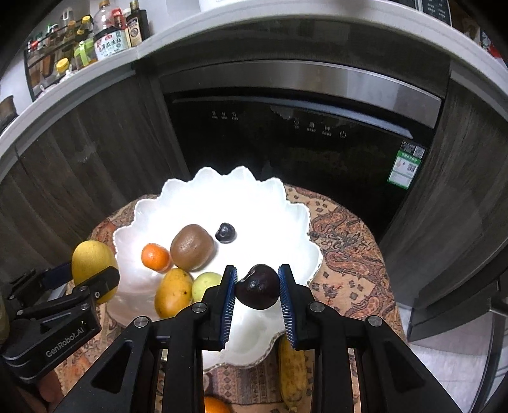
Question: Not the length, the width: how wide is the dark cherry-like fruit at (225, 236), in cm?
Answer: I'd say 2.9 centimetres.

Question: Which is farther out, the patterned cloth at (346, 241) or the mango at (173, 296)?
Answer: The patterned cloth lies farther out.

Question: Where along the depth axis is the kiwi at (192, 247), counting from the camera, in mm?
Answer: The depth is 239 millimetres.

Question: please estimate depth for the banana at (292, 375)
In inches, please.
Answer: About 6.1 inches.

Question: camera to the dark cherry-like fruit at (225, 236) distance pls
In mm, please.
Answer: The dark cherry-like fruit at (225, 236) sits about 278 millimetres away.

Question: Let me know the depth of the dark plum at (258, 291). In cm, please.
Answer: Its depth is about 10.1 centimetres.

